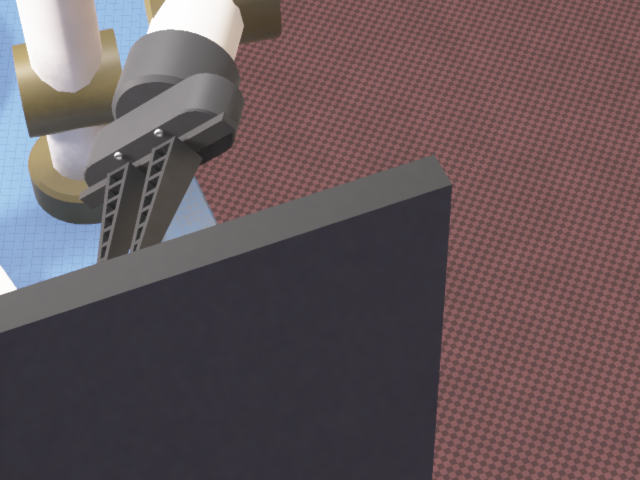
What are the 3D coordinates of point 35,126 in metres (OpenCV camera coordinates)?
(-0.213, -0.085, 1.220)

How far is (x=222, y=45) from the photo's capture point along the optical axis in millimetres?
955

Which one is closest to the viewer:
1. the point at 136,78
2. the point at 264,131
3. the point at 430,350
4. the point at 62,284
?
the point at 62,284

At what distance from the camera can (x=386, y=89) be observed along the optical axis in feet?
8.720

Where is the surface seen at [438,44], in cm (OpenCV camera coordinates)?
(19.8, -32.7, 272.1)

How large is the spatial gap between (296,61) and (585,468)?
880 mm

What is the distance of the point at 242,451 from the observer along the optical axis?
33.41 inches

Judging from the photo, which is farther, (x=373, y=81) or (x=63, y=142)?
(x=373, y=81)

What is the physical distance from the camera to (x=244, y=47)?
8.942 ft

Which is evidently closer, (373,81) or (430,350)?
(430,350)

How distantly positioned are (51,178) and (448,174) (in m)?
1.316

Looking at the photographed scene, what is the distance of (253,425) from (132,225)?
0.140 meters

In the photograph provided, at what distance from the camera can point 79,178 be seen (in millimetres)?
1288

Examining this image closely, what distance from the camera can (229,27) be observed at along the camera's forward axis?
0.967m

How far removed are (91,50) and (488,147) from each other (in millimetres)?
1452

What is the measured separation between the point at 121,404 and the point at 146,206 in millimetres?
142

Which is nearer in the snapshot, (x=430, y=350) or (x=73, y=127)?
(x=430, y=350)

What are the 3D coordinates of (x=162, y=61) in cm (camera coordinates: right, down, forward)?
(-8.9, -10.1, 92.0)

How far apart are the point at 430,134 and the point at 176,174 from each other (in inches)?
68.18

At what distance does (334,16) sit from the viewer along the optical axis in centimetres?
276.9

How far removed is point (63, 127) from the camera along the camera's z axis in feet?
4.035

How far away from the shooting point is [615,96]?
8.656 ft

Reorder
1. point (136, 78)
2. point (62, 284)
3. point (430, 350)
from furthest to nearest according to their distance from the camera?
point (136, 78), point (430, 350), point (62, 284)
